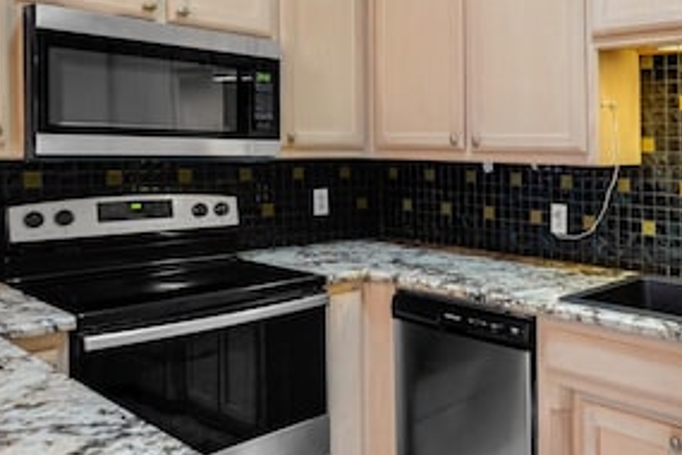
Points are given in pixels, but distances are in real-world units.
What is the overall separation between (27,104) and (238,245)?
3.42 ft

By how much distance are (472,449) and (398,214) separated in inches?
53.1

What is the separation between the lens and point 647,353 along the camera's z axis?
184cm

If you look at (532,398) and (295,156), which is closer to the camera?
(532,398)

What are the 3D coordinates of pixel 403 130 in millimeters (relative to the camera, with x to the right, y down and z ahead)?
(263, -403, 2966)

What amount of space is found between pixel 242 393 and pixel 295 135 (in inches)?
39.4

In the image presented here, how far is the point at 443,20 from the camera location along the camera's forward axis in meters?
2.73

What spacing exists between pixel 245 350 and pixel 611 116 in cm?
140

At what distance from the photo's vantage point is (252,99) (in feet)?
8.76

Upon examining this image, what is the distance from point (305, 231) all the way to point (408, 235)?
0.48 meters

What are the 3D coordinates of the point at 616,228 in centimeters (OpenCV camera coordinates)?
(101, 1, 253)

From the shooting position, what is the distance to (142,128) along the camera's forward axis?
2.45 meters

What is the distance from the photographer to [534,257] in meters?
2.85

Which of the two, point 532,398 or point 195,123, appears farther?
point 195,123

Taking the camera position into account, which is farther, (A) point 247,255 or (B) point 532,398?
(A) point 247,255

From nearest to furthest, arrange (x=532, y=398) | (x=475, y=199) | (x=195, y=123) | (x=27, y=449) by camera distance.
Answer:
(x=27, y=449) → (x=532, y=398) → (x=195, y=123) → (x=475, y=199)

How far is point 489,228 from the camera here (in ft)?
9.94

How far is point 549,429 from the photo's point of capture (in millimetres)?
2131

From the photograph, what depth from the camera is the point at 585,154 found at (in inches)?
90.3

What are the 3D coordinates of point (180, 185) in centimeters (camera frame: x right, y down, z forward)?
(-58, -17, 293)

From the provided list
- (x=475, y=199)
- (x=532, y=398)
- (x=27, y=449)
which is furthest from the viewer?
(x=475, y=199)

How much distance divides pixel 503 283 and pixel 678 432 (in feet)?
2.40

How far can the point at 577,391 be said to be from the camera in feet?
6.74
